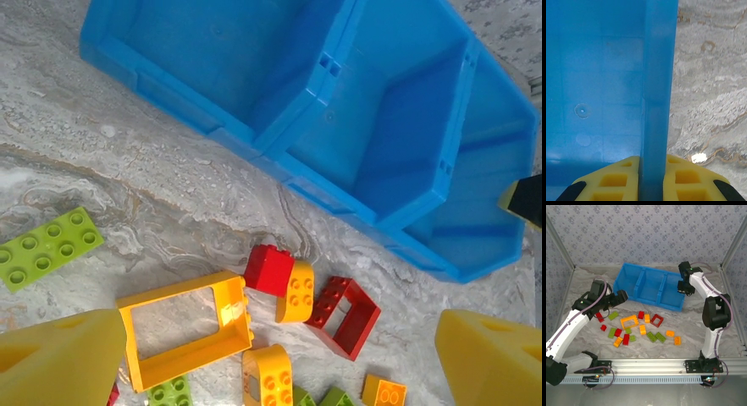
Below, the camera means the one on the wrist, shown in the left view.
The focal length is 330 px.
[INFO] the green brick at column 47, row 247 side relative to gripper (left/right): left
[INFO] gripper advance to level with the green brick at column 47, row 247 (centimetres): 12
